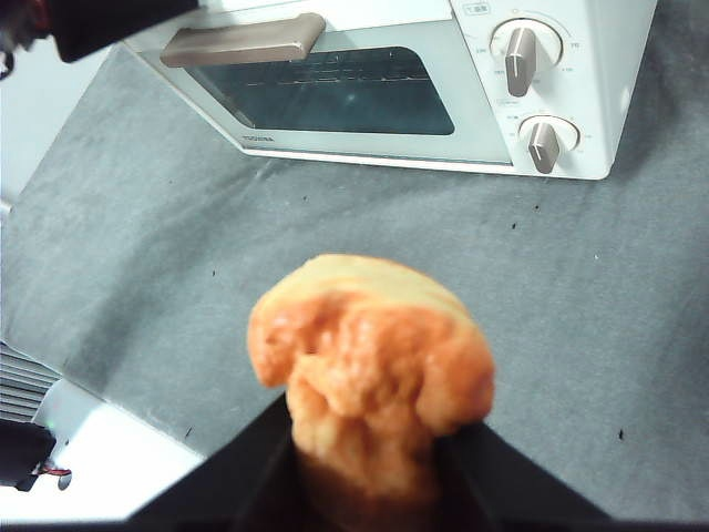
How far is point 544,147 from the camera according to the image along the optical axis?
0.301 meters

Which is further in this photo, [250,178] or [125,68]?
[125,68]

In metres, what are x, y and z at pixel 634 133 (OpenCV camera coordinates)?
(0.200, -0.097, 0.372)

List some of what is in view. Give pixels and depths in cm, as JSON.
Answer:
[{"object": "grey tabletop", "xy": [620, 321], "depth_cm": 32.5}, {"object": "golden-brown rounded bread", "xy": [371, 359], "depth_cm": 7.8}]

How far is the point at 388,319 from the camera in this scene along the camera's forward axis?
8.0 cm

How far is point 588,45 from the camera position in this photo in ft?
0.794

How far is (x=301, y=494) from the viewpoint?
0.309ft

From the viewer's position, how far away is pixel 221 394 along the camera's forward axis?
453mm

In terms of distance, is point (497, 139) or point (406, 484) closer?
point (406, 484)

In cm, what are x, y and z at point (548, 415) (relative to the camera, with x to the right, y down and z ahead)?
(11.9, 9.7, 32.3)

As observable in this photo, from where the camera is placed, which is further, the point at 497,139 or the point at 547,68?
the point at 497,139

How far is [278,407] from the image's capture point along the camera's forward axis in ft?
0.326

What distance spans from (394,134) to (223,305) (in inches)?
9.49

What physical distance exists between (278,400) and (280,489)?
0.022 m

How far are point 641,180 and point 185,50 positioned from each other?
333 mm

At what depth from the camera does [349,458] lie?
0.259 feet

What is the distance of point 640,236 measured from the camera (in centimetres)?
34.1

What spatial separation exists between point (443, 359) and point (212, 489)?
3.9cm
